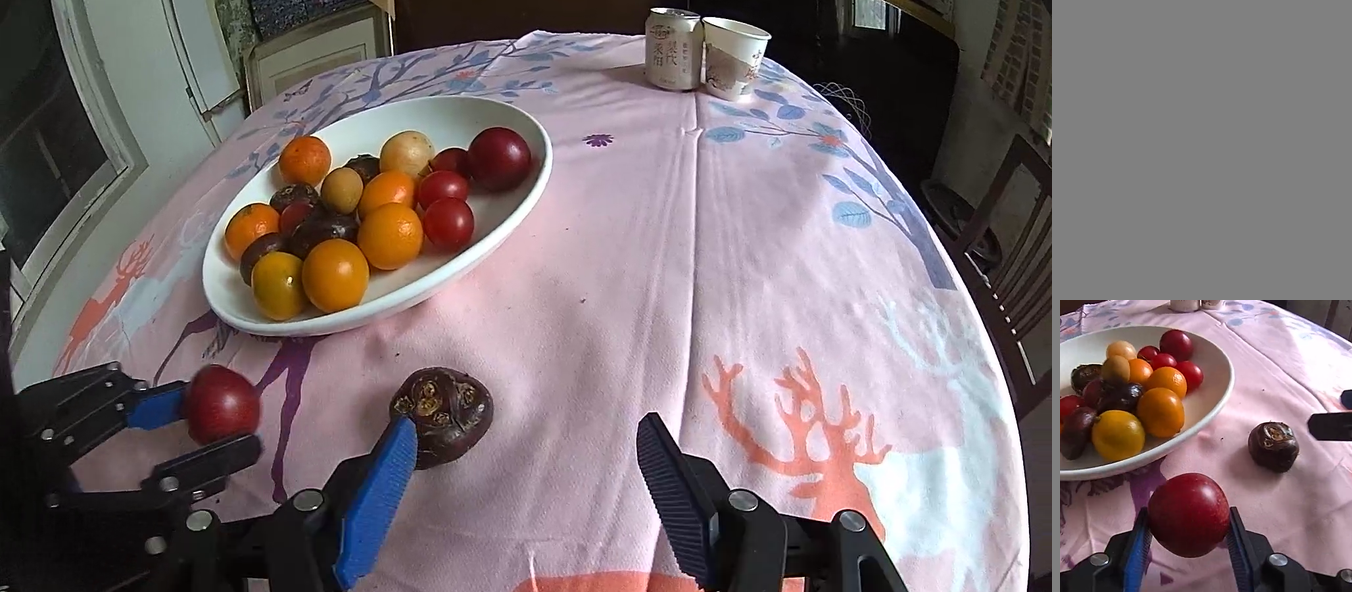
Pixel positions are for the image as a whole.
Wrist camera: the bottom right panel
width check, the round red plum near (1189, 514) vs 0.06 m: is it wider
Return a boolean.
False
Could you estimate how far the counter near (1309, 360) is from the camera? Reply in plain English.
The camera's distance to the counter near (1309, 360) comes out to 0.30 m.
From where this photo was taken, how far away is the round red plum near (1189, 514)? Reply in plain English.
The round red plum near (1189, 514) lies at roughly 0.10 m from the camera.
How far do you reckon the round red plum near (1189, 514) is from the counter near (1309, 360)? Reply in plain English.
Between the round red plum near (1189, 514) and the counter near (1309, 360), the distance is 0.31 m.
